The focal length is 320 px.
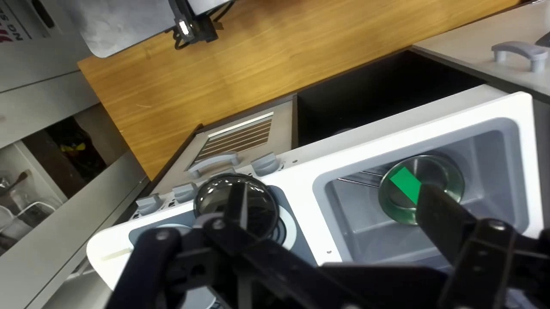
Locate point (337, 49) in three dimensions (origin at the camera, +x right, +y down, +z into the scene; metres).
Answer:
(0.166, -0.286, 0.842)

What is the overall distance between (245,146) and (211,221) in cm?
52.9

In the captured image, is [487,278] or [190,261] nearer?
[487,278]

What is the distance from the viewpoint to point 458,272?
0.08 metres

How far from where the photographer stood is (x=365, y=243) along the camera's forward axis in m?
0.51

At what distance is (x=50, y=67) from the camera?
979 mm

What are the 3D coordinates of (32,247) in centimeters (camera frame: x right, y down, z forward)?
(-55.2, 21.0, 71.8)

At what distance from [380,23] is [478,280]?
2.777 feet

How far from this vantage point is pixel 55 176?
3.327ft

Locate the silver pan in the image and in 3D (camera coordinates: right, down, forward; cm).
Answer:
(444, 169), at (25.3, 2.0, 47.0)

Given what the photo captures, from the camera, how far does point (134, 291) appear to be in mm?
83

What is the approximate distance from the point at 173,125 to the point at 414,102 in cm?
68.3

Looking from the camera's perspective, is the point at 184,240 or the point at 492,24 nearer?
the point at 184,240

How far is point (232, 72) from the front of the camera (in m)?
0.89

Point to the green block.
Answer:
(404,183)

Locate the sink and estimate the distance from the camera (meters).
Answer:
(360, 206), 0.521 meters

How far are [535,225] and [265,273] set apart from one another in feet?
1.61

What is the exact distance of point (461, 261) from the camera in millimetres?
89

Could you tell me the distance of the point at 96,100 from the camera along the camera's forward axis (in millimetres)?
1111

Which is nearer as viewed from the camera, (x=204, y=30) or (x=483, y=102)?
(x=483, y=102)
